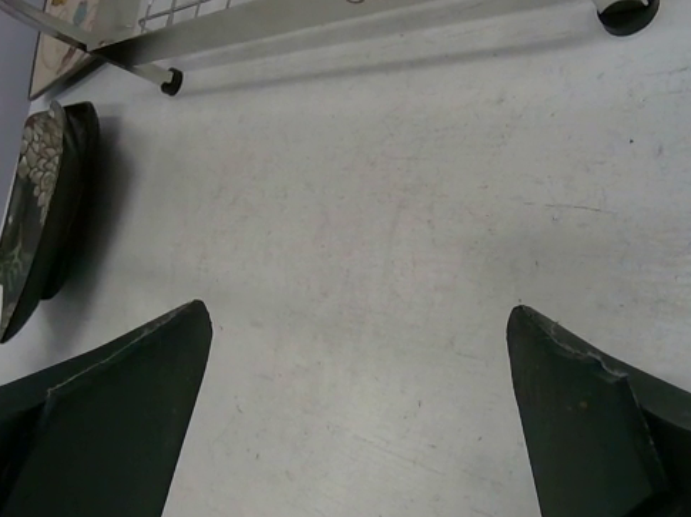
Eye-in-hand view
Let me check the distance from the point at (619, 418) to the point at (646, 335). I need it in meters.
0.142 meters
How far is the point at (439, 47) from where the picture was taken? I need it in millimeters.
295 millimeters
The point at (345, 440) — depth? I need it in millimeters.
290 millimeters
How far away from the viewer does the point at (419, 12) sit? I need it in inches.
12.2 inches
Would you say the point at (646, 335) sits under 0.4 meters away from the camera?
yes
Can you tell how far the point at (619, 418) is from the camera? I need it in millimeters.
79 millimeters
